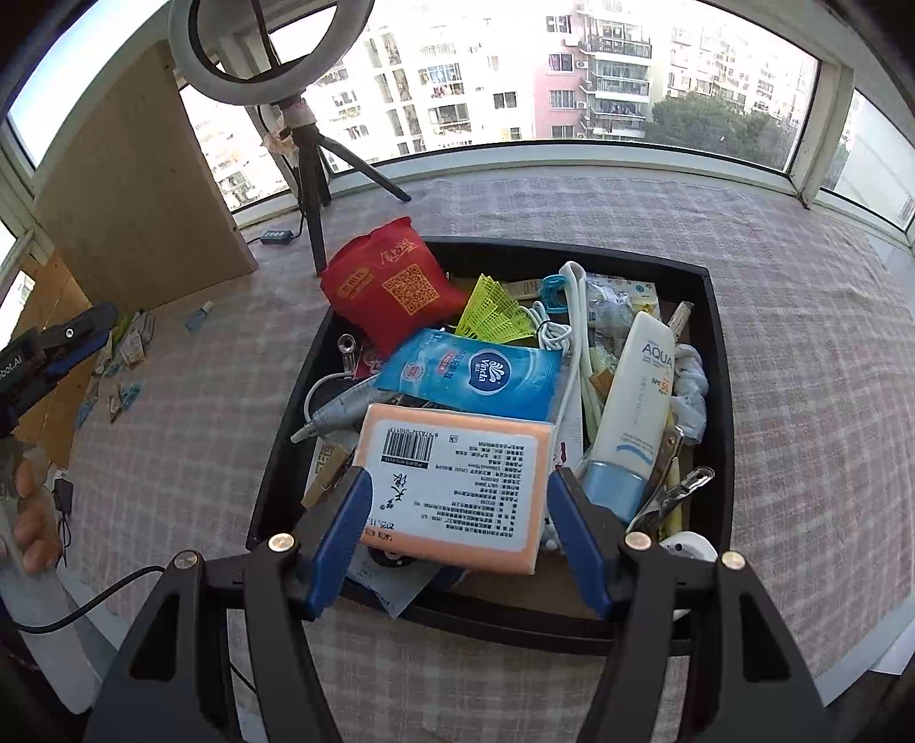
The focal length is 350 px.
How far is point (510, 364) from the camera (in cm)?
23.8
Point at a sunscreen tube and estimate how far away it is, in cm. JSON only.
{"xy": [624, 452], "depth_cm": 18.9}
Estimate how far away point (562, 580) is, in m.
0.218
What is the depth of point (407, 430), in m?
0.197
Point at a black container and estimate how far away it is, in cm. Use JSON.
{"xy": [500, 259], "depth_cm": 31.7}
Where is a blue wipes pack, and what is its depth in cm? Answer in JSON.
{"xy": [468, 375], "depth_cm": 23.5}
